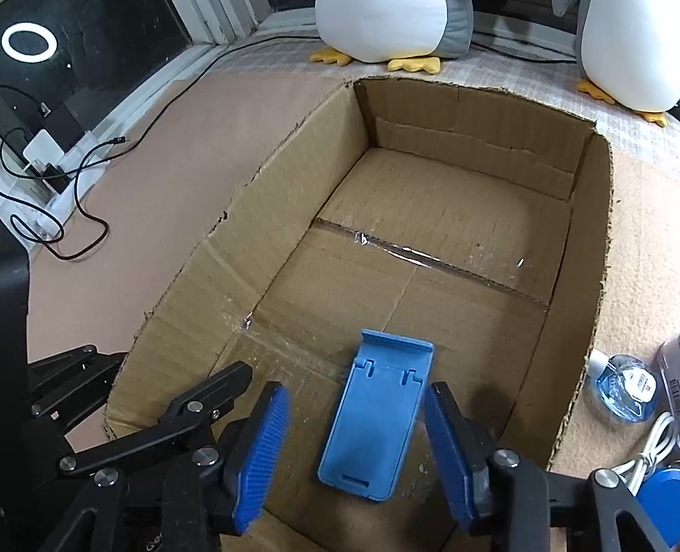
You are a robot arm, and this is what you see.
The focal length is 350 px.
1. What is the depth value of the open cardboard box at x=603, y=248 (inches)? Leave out the unit.
4.4
2. What's the depth of the spot at x=600, y=55 in this frame (inches)? Leave out the unit.
8.2
3. Distance between the small blue bottle at x=625, y=386 and the spot at x=273, y=286 please
(in inches) Leave out the unit.
8.1
4. what depth is the blue phone stand at x=379, y=417 at
(in inches) Leave out the unit.
5.9
5. Calculate the distance from the blue phone stand at x=379, y=417 to the spot at x=148, y=117. (in inches) Leave out the unit.
19.9
6. The small blue bottle at x=625, y=386 vs the spot at x=273, y=286, which is nearer the lens?
small blue bottle at x=625, y=386
7. Does the camera see the spot at x=492, y=200 from a shorter distance than the spot at x=186, y=436? (Y/N)
N.
